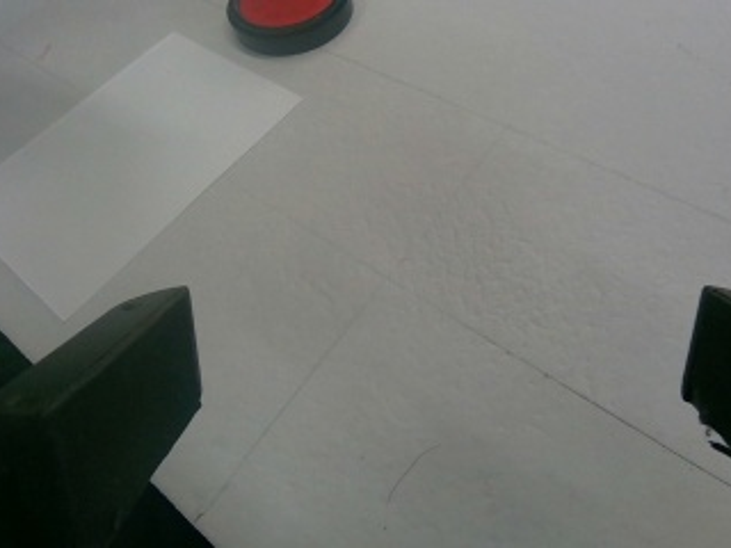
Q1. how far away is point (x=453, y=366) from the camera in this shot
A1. approximately 17.5 cm

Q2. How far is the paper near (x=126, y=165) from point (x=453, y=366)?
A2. approximately 18.5 cm

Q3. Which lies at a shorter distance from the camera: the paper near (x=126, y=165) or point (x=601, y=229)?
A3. point (x=601, y=229)

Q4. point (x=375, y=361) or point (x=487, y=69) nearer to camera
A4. point (x=375, y=361)

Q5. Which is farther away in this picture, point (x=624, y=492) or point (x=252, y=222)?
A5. point (x=252, y=222)

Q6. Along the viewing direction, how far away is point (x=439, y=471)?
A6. approximately 16.0 cm

